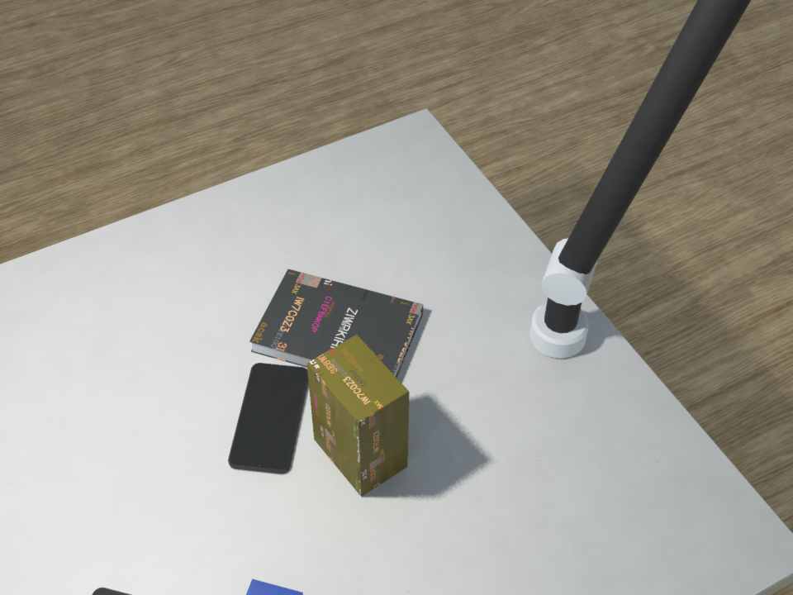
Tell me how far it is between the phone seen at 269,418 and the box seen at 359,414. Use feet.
0.7ft
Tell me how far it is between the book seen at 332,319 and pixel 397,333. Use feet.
0.3ft
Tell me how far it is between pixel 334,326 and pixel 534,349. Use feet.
0.8ft
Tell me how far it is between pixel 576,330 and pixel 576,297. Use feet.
0.3ft
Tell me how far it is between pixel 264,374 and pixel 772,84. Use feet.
6.2ft
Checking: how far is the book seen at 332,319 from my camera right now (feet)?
4.6ft
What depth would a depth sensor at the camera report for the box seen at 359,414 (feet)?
3.8ft
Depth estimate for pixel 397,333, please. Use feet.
4.6ft
